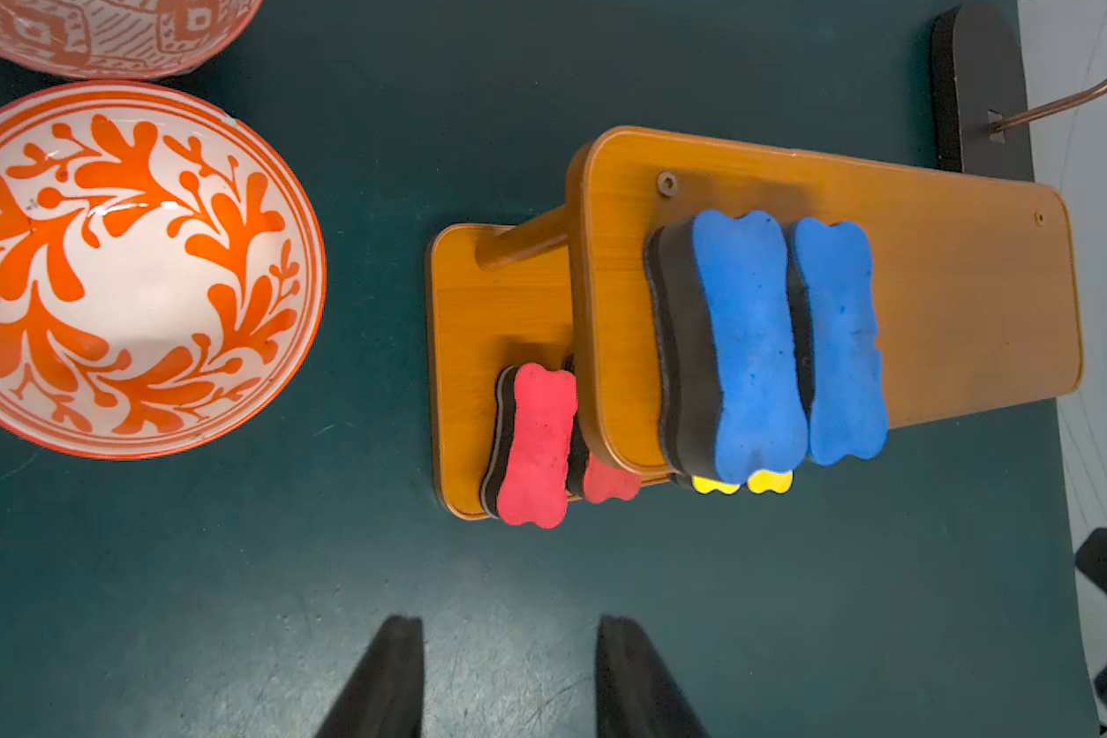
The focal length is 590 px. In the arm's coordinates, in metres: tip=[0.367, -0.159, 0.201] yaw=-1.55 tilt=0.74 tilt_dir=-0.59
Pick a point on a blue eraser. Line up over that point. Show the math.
Blue eraser: at (831, 249)
Spot straight below the gripper: (314, 488)
Gap right in the picture ≈ 0.125 m
Gap up in the picture ≈ 0.079 m
Picture right, in the arm's axes = (cos(yaw), sin(yaw)) = (cos(-1.55), sin(-1.55)) = (0.021, -1.000)
Picture up, in the arm's axes = (-sin(yaw), cos(yaw)) = (1.000, 0.021)
Move = gap right × picture right + gap up × picture up = 0.125 × (0.021, -1.000) + 0.079 × (1.000, 0.021) = (0.082, -0.123) m
Goal = tip + move = (0.367, -0.159) + (0.082, -0.123) = (0.449, -0.282) m
Length of the move = √(0.082² + (-0.123)²) = 0.148 m
Lined up to begin with (within 0.02 m)? 0.148 ≥ 0.02, so no
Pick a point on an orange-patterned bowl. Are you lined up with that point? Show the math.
Orange-patterned bowl: at (118, 259)
Spot straight below the gripper: (314, 488)
Gap right in the picture ≈ -0.076 m
Gap up in the picture ≈ 0.087 m
Picture right, in the arm's axes = (cos(yaw), sin(yaw)) = (cos(-1.55), sin(-1.55)) = (0.021, -1.000)
Picture up, in the arm's axes = (-sin(yaw), cos(yaw)) = (1.000, 0.021)
Move = gap right × picture right + gap up × picture up = -0.076 × (0.021, -1.000) + 0.087 × (1.000, 0.021) = (0.085, 0.078) m
Goal = tip + move = (0.367, -0.159) + (0.085, 0.078) = (0.452, -0.081) m
Length of the move = √(0.085² + 0.078²) = 0.115 m
Lined up (within 0.02 m)? 0.115 ≥ 0.02, so no
